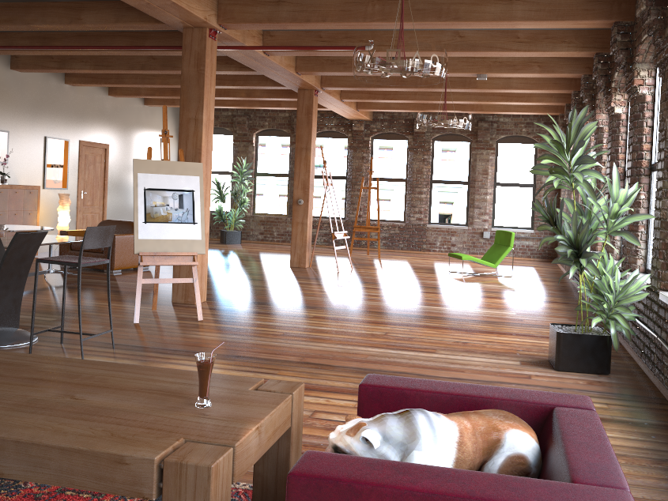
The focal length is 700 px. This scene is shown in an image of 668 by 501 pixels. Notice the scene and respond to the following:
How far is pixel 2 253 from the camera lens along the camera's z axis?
5.89 meters

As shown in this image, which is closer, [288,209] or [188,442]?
[188,442]

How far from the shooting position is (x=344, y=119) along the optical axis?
16.7m

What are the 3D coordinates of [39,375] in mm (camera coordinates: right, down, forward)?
(-1141, 484, 2790)

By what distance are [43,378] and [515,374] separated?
364cm

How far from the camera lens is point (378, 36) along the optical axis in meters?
8.66

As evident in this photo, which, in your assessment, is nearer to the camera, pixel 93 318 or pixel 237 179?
pixel 93 318

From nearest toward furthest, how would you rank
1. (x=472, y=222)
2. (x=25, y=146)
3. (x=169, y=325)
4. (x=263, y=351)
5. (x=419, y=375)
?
(x=419, y=375) → (x=263, y=351) → (x=169, y=325) → (x=25, y=146) → (x=472, y=222)

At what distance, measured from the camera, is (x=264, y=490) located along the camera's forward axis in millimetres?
2748

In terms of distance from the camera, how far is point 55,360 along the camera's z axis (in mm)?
3028

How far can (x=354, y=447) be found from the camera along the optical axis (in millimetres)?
2176

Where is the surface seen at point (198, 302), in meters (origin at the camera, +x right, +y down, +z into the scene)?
(-1.33, 0.51, 7.00)

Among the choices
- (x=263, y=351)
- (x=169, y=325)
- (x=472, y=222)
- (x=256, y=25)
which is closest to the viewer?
(x=263, y=351)

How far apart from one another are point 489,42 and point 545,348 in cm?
397

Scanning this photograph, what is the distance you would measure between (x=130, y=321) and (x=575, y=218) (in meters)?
4.18

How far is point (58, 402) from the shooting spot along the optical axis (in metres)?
2.47

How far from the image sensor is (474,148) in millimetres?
16004

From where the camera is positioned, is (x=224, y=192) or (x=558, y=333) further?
(x=224, y=192)

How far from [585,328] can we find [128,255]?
7.10m

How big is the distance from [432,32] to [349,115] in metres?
7.21

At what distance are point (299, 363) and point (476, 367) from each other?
1.38 meters

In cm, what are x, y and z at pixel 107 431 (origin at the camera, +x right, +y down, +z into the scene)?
(-69, 55, 221)

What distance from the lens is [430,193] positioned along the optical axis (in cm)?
1651
